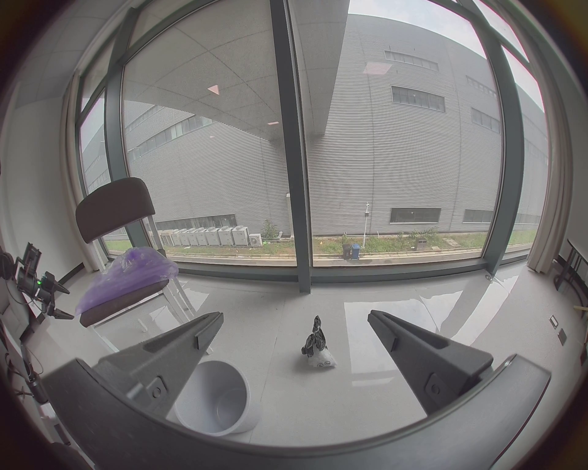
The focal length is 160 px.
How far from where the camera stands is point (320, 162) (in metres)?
0.730

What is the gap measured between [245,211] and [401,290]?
1023 mm

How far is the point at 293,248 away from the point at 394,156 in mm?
745

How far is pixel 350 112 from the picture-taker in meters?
0.603

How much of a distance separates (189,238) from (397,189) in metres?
1.386

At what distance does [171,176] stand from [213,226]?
18.78 inches

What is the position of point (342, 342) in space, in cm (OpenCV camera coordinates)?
(21.6, 46.2, 59.2)

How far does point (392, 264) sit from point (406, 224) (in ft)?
0.865

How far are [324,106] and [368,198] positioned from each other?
498 mm

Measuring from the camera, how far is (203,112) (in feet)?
2.322

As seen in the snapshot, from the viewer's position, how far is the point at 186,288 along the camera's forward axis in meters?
0.994

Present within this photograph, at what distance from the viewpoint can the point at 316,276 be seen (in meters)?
0.933

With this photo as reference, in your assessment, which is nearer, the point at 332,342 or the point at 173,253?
the point at 332,342

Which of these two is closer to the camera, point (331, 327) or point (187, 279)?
point (331, 327)

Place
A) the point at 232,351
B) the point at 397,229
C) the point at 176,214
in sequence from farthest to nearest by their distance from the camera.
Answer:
the point at 176,214 > the point at 397,229 > the point at 232,351

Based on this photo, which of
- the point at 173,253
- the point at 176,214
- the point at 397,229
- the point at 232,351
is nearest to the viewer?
the point at 232,351

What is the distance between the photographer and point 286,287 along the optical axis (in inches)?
37.56

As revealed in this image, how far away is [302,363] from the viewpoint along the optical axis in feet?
1.756

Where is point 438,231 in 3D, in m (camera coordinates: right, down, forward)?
(0.863, -0.025, 0.743)

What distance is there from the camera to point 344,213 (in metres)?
0.812

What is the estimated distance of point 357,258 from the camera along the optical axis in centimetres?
90.3

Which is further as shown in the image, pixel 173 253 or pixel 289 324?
pixel 173 253

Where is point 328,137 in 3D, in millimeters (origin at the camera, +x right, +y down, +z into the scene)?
(170, -463, 674)
